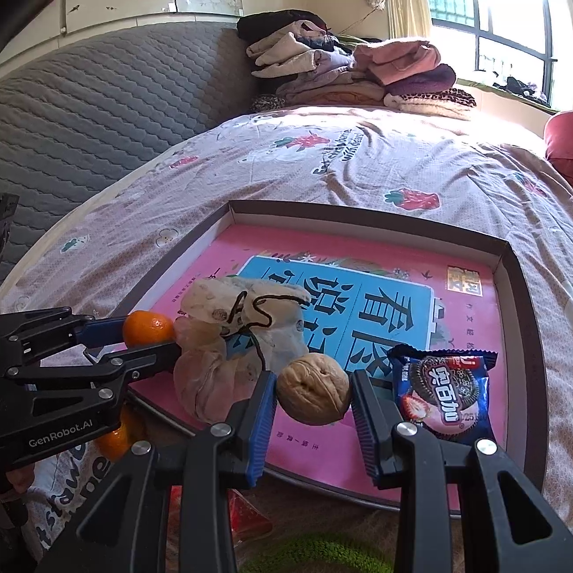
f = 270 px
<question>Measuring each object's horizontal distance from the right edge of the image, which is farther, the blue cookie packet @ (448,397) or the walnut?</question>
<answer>the walnut</answer>
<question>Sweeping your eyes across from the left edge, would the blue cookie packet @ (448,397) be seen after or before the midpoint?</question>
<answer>after</answer>
